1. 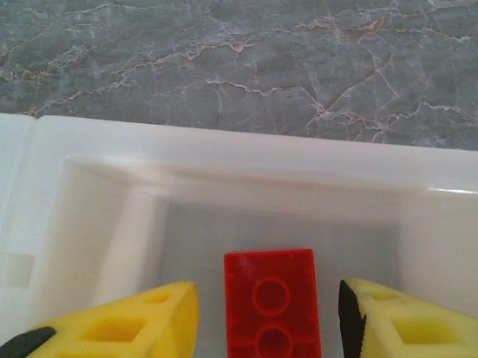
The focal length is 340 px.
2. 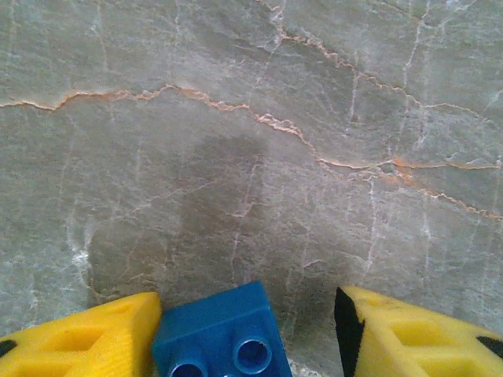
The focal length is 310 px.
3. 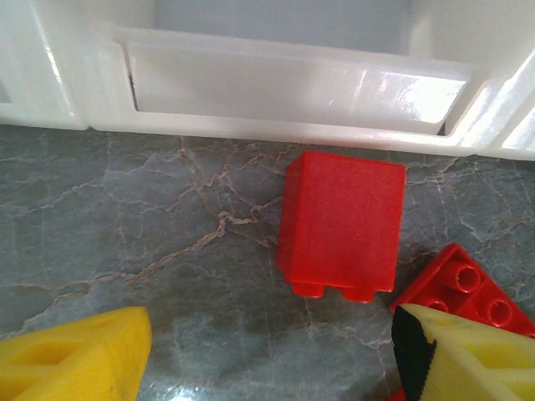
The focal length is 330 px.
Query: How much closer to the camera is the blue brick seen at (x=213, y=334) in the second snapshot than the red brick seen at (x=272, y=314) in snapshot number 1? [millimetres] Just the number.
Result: 24
